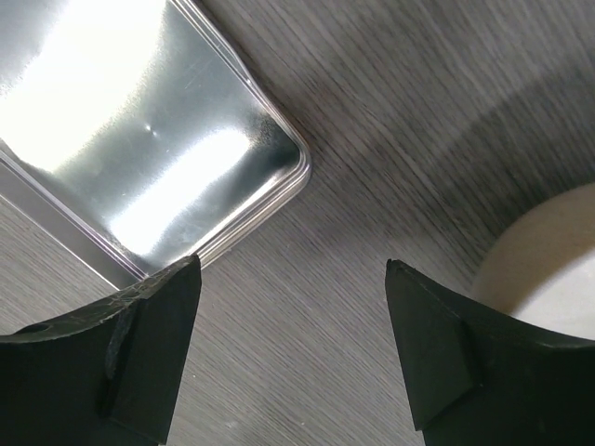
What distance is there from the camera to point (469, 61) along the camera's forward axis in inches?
5.10

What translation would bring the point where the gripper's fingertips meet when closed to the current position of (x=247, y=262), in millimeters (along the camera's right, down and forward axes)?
(-22, 2, 30)

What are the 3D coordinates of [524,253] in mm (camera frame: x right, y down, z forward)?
(72, 10, 114)

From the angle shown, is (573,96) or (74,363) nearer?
(74,363)

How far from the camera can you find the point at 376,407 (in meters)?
0.219

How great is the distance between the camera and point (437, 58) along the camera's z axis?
0.130 m

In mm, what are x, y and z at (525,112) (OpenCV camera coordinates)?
(85, -41, 136)

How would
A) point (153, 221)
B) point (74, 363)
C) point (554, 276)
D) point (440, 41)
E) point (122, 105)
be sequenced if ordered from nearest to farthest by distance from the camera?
point (74, 363)
point (554, 276)
point (440, 41)
point (122, 105)
point (153, 221)

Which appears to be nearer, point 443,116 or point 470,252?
point 443,116

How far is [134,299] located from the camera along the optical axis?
9.6 centimetres

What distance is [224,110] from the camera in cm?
14.6

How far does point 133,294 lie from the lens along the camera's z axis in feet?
0.331

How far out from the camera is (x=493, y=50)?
0.127m

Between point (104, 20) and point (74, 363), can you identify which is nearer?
point (74, 363)

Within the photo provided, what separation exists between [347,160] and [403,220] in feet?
0.123

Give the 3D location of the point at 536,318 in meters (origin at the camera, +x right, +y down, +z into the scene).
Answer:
(0.066, 0.026, 0.099)

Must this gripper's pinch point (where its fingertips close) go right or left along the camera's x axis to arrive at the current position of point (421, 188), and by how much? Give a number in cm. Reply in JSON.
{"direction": "right", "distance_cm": 5.4}

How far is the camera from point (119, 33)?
136 mm

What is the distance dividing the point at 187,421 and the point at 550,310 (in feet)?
0.766

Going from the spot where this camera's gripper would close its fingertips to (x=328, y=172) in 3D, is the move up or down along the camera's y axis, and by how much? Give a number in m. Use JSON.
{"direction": "up", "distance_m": 0.039}

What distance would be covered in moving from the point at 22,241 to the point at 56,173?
1.95 inches

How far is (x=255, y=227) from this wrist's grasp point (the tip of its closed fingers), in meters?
0.031

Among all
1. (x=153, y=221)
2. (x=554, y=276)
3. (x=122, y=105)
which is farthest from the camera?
(x=153, y=221)

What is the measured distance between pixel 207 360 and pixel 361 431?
0.109 m

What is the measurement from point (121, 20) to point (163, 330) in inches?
4.46

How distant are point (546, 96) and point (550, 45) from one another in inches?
0.66

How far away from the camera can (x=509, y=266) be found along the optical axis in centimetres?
11.7
